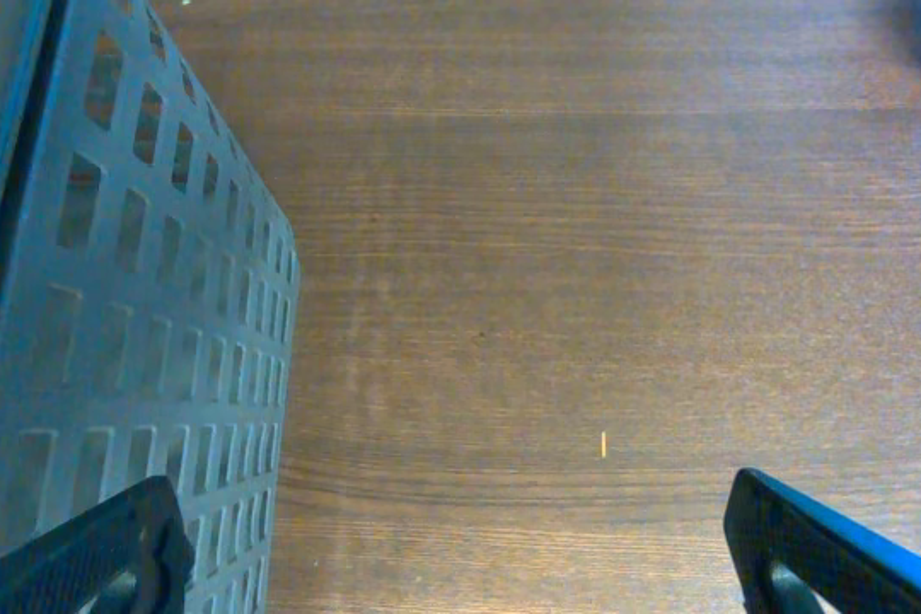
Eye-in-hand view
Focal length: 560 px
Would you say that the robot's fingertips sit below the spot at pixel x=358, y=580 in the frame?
No.
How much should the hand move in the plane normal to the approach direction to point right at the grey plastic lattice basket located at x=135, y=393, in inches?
Left: 4.0 inches and down: 1.1 inches.
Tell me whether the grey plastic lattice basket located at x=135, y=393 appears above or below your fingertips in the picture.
Above.
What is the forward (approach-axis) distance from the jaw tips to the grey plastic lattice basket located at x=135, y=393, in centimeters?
About 7.3 centimeters.
